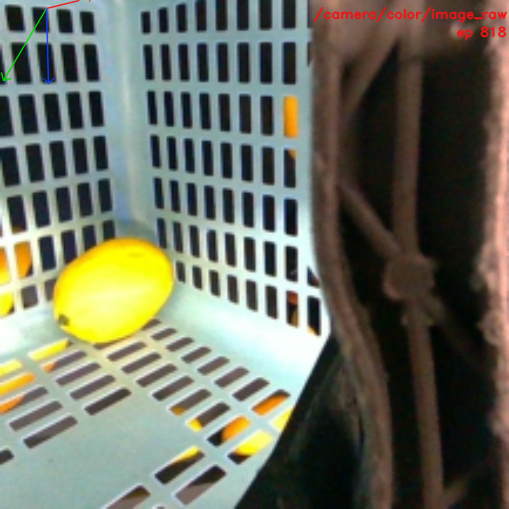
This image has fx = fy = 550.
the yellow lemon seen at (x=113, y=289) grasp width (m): 0.071
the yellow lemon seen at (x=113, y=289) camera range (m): 0.314
